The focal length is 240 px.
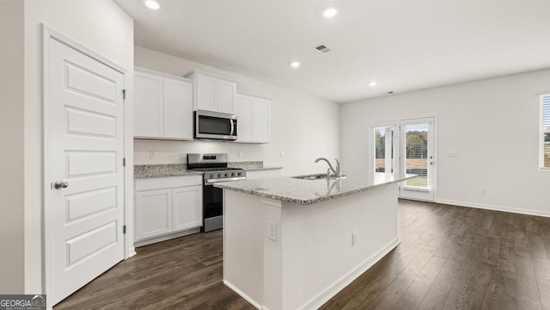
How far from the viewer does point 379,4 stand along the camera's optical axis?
2.44m

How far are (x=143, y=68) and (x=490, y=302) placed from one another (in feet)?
14.5

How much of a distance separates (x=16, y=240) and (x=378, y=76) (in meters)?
5.35

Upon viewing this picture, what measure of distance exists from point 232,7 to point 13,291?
9.56ft

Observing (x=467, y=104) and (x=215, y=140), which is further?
(x=467, y=104)

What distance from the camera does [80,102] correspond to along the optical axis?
2.06 metres

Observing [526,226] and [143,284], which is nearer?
[143,284]

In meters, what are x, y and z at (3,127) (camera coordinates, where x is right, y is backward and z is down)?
(-1.73, -1.52, -0.18)

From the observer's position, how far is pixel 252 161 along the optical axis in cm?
494

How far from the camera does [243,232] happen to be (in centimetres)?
195

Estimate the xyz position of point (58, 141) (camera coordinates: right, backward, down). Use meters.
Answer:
(-1.69, -1.85, -0.10)

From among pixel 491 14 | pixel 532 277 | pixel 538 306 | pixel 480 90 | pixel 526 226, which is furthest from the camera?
pixel 480 90

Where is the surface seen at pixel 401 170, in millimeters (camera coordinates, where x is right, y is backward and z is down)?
(3251, -6113, 386)

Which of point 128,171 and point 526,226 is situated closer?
point 128,171

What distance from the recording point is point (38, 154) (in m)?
1.69

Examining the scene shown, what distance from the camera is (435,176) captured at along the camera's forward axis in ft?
18.3

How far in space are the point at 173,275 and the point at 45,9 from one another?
2376 mm

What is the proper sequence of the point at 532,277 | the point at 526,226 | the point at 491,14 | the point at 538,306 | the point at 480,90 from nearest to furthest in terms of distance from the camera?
the point at 538,306, the point at 532,277, the point at 491,14, the point at 526,226, the point at 480,90

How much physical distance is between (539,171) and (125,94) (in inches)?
268

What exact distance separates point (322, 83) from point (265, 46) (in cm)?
217

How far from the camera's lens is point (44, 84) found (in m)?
1.71

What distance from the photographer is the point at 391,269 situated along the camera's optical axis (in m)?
2.38

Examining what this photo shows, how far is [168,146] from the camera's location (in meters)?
3.68
